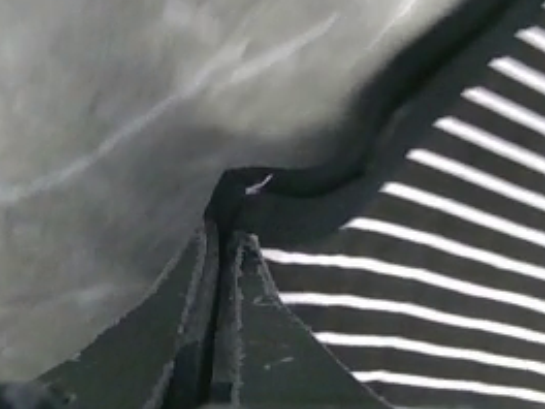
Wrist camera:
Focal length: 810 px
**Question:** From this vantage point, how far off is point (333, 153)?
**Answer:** 196 mm.

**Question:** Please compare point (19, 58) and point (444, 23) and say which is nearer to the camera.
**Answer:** Point (19, 58).

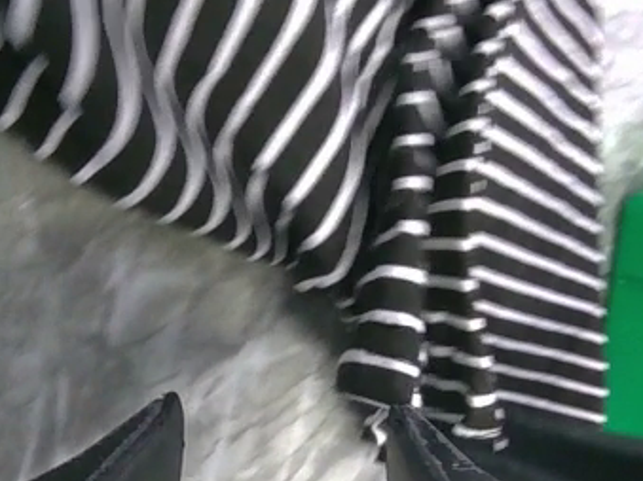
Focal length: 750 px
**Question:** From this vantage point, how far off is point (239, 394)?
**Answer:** 196 mm.

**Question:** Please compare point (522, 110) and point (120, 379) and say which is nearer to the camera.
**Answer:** Point (120, 379).

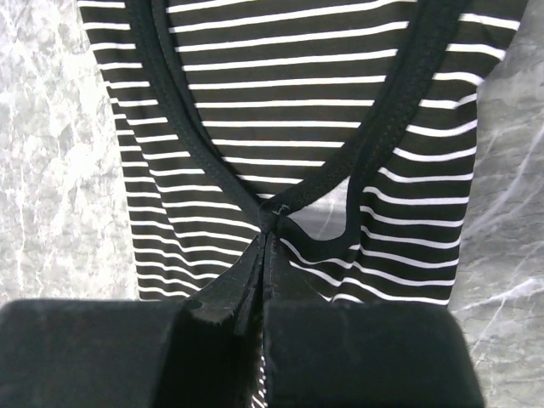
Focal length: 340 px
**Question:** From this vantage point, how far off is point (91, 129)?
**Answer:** 217 mm.

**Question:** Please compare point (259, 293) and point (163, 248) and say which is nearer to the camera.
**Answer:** Point (259, 293).

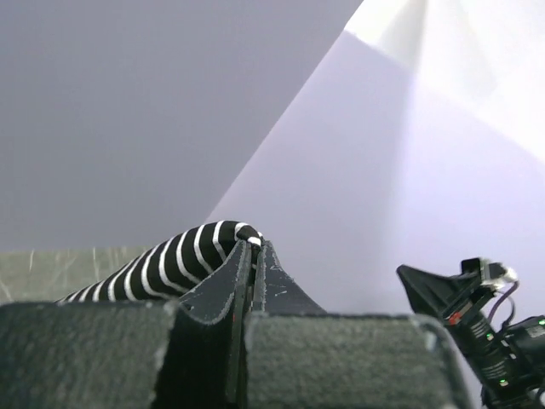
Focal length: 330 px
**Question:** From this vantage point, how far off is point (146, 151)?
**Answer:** 814 mm.

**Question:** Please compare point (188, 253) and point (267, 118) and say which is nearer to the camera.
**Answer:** Point (188, 253).

